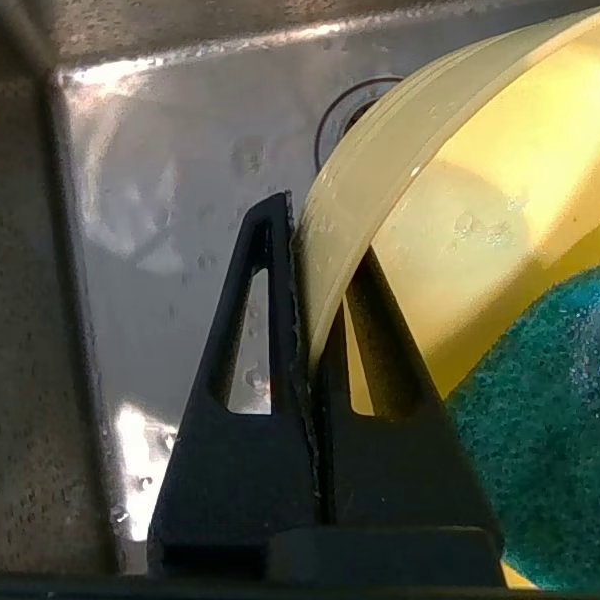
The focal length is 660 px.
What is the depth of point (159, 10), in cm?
41.6
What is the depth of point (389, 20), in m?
0.467
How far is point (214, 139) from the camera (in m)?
0.451
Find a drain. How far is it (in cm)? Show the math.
Pixel: (341, 111)
Edges: (314, 148), (381, 76)
Size in pixels = √((381 - 314)² + (148 - 76)²) = 98 px
Real size ≈ 7.2 cm
Depth = focal length × real size / size in pixels = 660 × 7.2 / 98 = 48.5 cm
